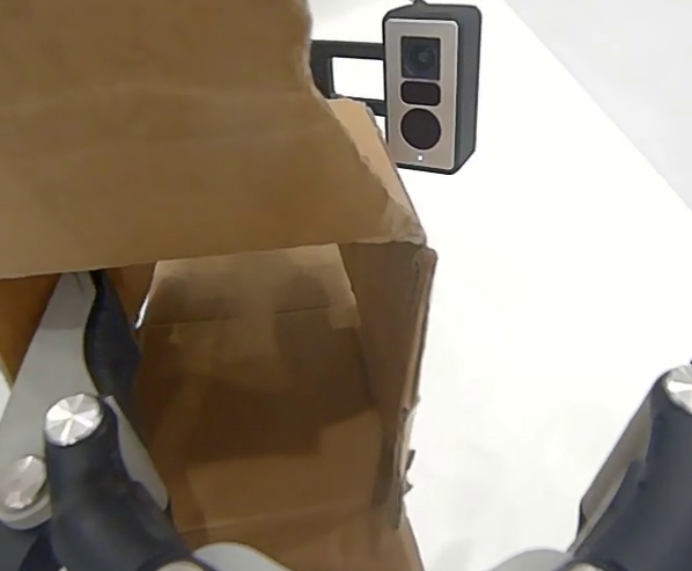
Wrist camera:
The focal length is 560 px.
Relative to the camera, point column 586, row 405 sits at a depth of 401 mm.
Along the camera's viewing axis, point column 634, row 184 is 480 mm out.
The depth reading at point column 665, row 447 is 70 mm.
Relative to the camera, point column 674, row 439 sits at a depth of 70 mm.
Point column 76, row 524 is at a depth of 74 mm.
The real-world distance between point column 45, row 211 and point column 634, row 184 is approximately 503 mm.
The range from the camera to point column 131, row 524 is 74 mm.
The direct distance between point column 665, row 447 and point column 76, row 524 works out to 75 mm.
